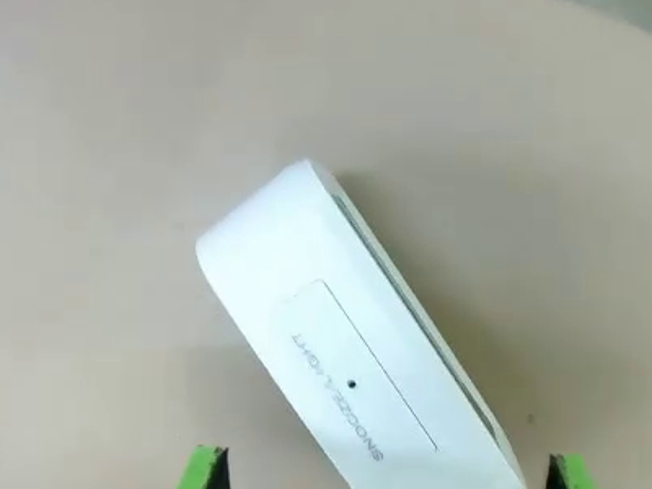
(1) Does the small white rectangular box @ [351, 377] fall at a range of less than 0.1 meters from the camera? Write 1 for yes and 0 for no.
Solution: 0
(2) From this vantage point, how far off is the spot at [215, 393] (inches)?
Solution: 9.9 inches
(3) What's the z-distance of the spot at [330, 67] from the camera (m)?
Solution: 0.243 meters
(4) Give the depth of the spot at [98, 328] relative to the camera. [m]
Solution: 0.257 meters
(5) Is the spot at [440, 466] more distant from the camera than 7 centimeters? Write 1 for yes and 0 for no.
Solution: 1
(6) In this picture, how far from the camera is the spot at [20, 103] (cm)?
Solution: 26.3 centimeters
